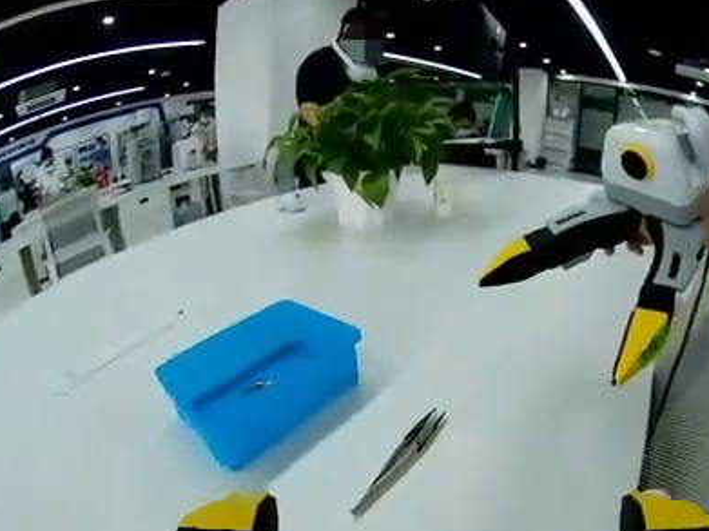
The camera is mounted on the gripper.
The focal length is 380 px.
Along the camera's viewing axis, the point at x=156, y=165 is 311.2 centimeters out.
The point at x=289, y=258 appears at a camera distance of 70.3 centimeters.
From the point at x=129, y=448 to the point at x=289, y=258 it is 46.1 centimeters.
Relative to the camera, the point at x=648, y=296 sits at a depth of 17.9 centimeters.
Comparing the point at x=129, y=448 with the point at x=517, y=91, the object at greater depth is the point at x=517, y=91.
The point at x=488, y=49 has a depth from the camera of 160.5 centimeters.
The point at x=664, y=453 lies at roughly 21.7 centimeters from the camera.
